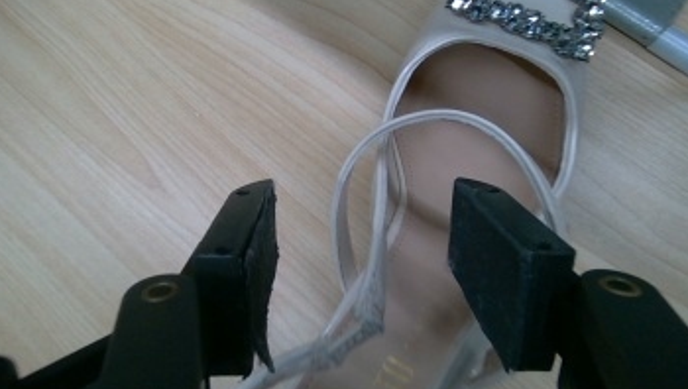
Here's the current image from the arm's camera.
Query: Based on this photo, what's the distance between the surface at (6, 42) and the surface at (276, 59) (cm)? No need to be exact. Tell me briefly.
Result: About 15 centimeters, straight-line.
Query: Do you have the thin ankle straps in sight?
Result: Yep.
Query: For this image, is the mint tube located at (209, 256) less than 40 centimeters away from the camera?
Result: I don't see any mint tube in this image.
